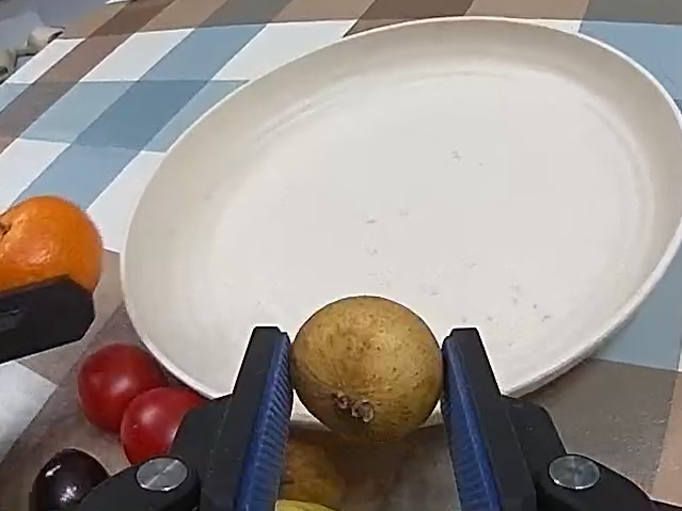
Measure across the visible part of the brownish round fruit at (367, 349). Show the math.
True size ≈ 2.6 cm
Edge pixels: (367, 296), (367, 442)
Size in the image = 442 − 296 = 146 px
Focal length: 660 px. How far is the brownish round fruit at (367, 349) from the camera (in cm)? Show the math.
Depth = focal length × true size ÷ size in the image = 660 × 2.6 ÷ 146 = 11.8 cm
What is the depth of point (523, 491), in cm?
7.4
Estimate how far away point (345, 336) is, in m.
0.110
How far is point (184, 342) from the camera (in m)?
0.199
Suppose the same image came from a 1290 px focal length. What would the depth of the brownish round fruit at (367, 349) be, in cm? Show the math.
Depth = focal length × true size ÷ size in the image = 1290 × 2.6 ÷ 146 = 23.0 cm
